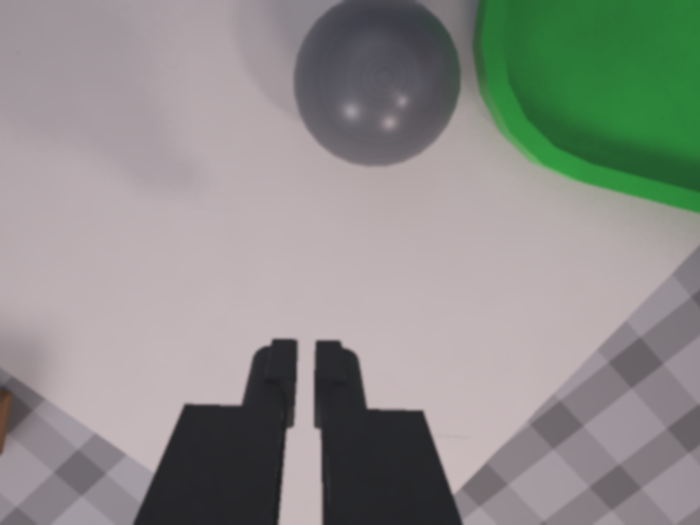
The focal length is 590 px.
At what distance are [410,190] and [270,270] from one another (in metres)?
0.066

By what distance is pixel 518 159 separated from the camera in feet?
0.782

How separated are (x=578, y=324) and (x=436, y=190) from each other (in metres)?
0.085

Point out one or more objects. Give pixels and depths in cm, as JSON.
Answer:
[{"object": "ball", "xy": [376, 80], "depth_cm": 17.4}]

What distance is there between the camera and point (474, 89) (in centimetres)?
23.1

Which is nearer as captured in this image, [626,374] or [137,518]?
[137,518]

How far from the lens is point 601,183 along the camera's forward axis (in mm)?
228

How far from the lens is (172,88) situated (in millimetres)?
226

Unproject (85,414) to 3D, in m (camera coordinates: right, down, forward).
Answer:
(-0.118, 0.068, 0.257)

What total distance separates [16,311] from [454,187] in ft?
0.626

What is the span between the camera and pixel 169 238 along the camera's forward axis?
24.0cm

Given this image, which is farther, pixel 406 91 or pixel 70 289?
pixel 70 289

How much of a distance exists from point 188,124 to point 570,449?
0.715 ft

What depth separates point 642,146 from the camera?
0.774 feet

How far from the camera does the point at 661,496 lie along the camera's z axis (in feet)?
0.911

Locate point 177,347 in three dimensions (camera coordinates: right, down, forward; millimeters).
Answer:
(-75, 37, 251)

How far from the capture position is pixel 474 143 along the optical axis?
23.6cm

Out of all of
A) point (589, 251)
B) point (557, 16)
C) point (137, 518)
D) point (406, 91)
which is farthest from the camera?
point (589, 251)
